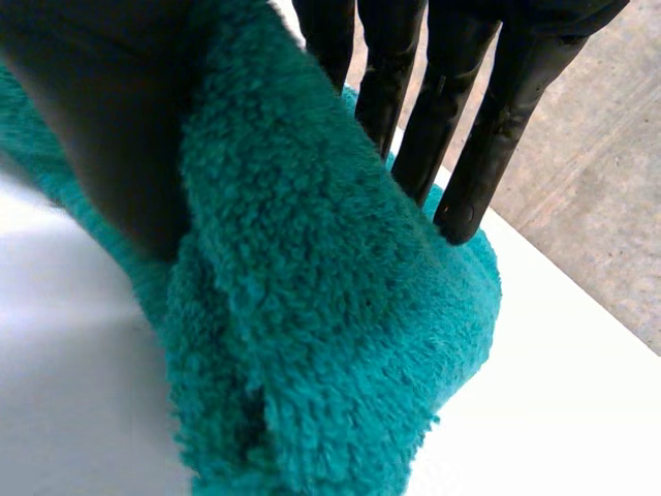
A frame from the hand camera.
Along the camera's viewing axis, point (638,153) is 507 millimeters out.
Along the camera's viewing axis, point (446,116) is 129 millimeters out.
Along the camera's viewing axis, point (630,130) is 513 millimeters out.
